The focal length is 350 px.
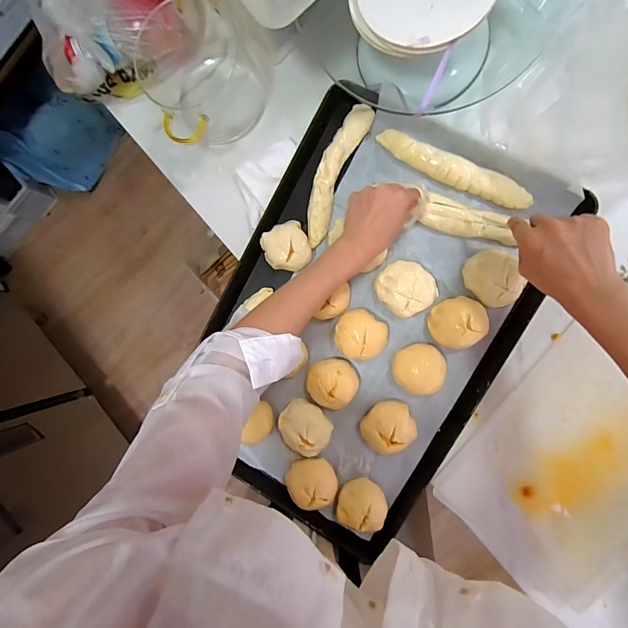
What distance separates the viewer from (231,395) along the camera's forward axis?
0.325 m

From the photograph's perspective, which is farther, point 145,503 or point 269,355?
point 269,355

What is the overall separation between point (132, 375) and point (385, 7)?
1561 millimetres

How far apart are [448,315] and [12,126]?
1623mm

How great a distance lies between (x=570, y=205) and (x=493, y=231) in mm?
102

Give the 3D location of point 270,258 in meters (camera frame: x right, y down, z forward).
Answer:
(-0.065, -0.084, 0.522)

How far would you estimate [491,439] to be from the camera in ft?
1.631

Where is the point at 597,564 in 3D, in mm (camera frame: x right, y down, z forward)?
(391, 345, 477)

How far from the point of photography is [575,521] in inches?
19.05

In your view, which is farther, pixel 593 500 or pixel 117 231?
pixel 117 231

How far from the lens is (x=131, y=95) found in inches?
22.64

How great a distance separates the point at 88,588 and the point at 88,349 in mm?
1625

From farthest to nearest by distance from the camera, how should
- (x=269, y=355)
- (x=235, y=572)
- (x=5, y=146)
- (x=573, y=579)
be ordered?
(x=5, y=146), (x=573, y=579), (x=269, y=355), (x=235, y=572)

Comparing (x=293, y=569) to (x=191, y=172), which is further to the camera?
(x=191, y=172)

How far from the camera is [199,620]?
17.6 centimetres

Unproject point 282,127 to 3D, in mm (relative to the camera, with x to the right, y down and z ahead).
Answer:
(-50, -292, 541)

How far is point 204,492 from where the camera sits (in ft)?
0.842

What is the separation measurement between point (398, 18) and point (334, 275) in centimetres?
29.6

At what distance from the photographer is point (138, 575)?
18.4cm

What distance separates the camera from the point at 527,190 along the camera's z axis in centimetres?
47.0

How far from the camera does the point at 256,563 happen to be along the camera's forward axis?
20.8 cm

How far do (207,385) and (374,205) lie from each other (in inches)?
10.75

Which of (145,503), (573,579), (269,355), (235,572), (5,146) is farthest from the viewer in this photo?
(5,146)
